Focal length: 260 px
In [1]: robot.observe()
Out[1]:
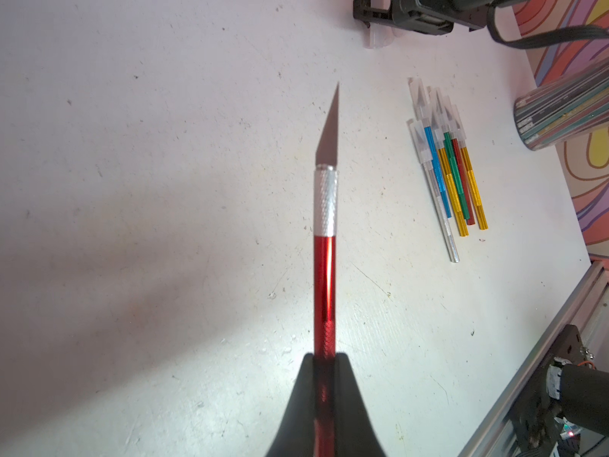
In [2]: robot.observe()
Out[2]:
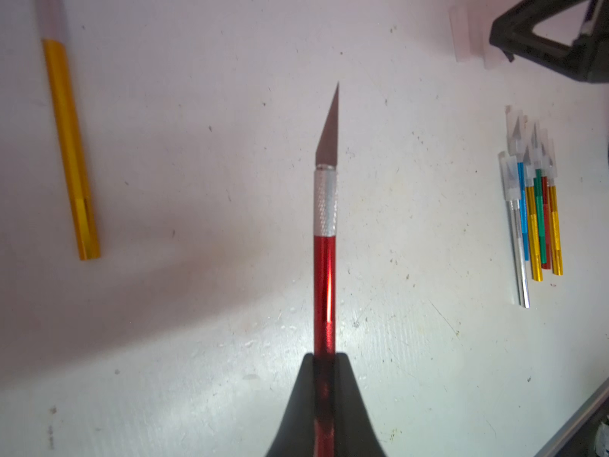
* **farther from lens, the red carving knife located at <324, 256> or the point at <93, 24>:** The point at <93, 24>.
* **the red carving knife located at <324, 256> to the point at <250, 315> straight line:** 8.8 centimetres.
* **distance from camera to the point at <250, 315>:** 15.4 centimetres.
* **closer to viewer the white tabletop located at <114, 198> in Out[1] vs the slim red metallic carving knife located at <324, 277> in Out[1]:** The slim red metallic carving knife.
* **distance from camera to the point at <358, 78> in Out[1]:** 23.4 centimetres.
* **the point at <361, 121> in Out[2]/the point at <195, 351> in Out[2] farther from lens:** The point at <361, 121> in Out[2].
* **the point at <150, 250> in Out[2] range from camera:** 13.6 centimetres.
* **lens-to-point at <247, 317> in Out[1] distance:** 16.6 centimetres.
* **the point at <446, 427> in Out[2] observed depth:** 20.8 centimetres.
